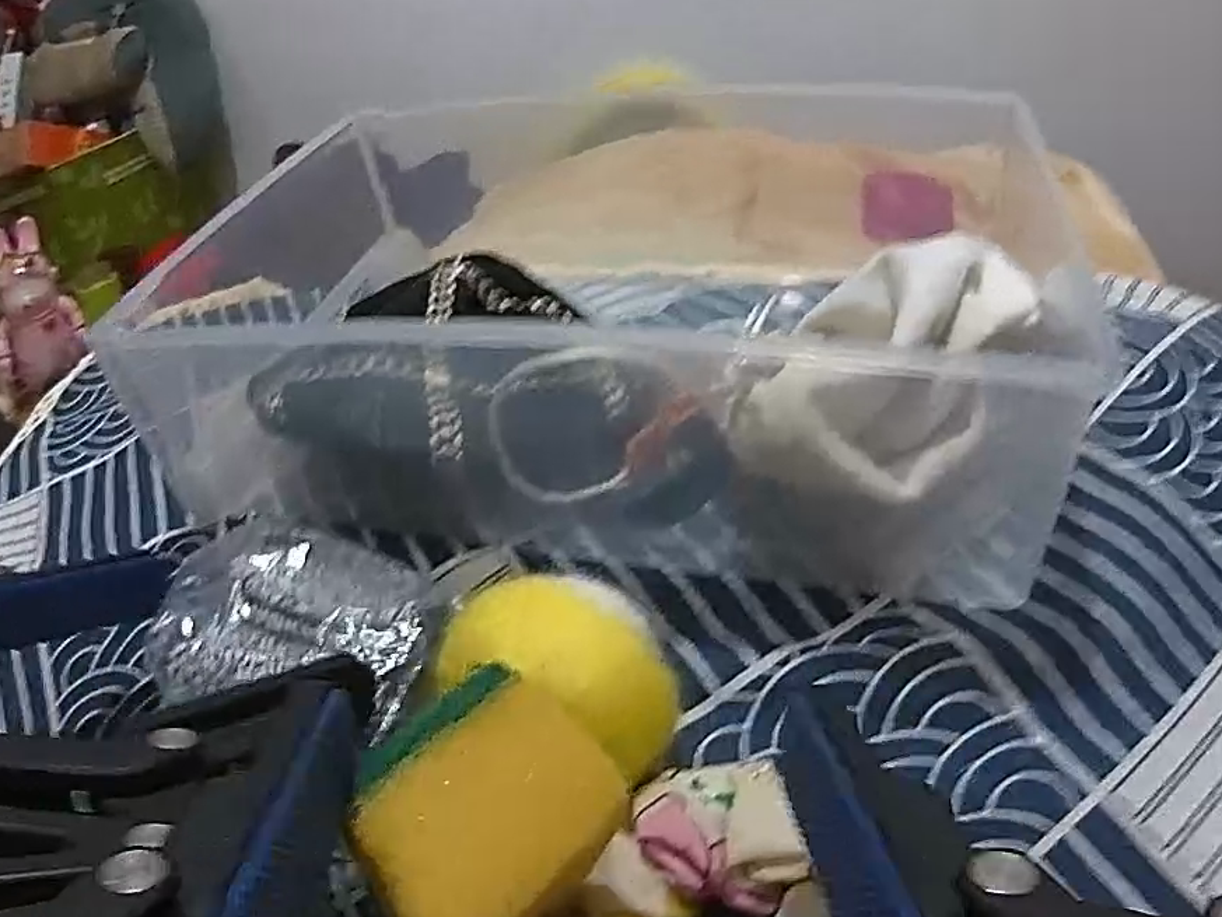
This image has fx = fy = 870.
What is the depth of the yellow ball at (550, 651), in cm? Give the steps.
True size ≈ 4.9 cm
Endpoints: (458, 608), (678, 712)
Size in pixels = sqrt((678 - 458)^2 + (712 - 608)^2) = 243 px
Distance = focal length * true size / size in pixels = 870 * 4.9 / 243 = 17.5 cm
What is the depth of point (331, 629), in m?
0.19
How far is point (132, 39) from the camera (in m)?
1.43
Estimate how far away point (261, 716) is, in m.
0.14
